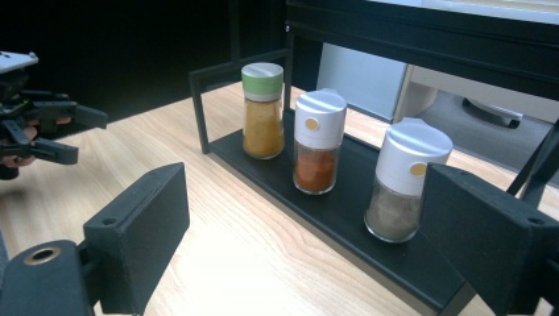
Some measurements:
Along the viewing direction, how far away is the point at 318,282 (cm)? 28.8 centimetres
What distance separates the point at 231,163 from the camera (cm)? 44.4 centimetres
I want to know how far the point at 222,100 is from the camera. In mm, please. 674 millimetres
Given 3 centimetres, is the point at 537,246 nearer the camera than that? no
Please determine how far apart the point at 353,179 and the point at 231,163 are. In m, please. 0.185 metres
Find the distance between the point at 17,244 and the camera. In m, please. 0.314 metres
